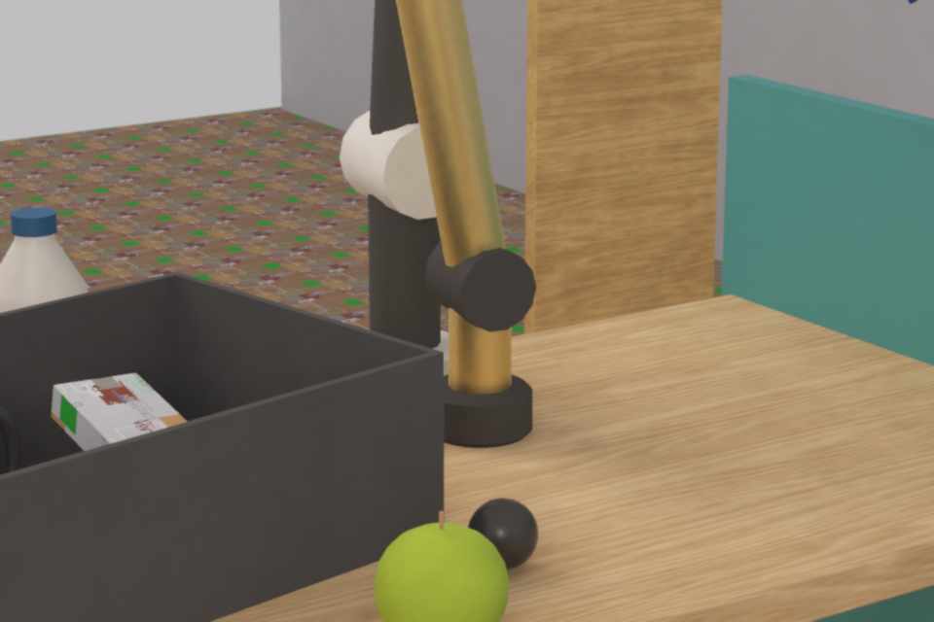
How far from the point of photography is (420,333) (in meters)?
1.723

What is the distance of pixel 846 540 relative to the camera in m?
1.466

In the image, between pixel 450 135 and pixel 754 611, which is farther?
pixel 450 135

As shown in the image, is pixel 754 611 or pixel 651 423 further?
pixel 651 423

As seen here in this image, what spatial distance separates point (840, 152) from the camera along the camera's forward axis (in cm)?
186.3

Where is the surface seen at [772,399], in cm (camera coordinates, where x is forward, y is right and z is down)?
(173.2, 22.3, 6.5)

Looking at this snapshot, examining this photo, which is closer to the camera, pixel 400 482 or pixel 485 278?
pixel 400 482

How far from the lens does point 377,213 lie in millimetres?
1704

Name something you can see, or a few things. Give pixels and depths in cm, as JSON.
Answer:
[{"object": "ball", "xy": [507, 529], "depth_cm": 139.7}]

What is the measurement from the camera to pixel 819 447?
1632mm

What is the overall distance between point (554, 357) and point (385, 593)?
1.874 ft

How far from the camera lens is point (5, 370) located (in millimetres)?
1523

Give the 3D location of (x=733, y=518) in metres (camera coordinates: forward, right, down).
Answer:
(1.502, 0.168, 0.131)

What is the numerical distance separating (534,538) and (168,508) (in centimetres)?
22.9

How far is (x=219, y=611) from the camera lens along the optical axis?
1.349 m

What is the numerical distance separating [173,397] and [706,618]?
0.441 m

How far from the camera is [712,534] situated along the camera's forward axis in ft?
4.844

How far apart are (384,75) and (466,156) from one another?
12.9cm
